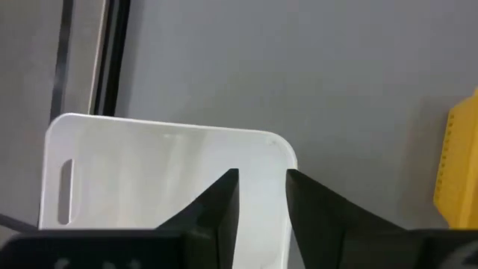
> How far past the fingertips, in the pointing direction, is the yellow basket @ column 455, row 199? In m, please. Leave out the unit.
0.071
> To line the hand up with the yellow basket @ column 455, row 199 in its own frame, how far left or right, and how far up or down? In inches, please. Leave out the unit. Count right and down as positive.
(6.5, 2.4)
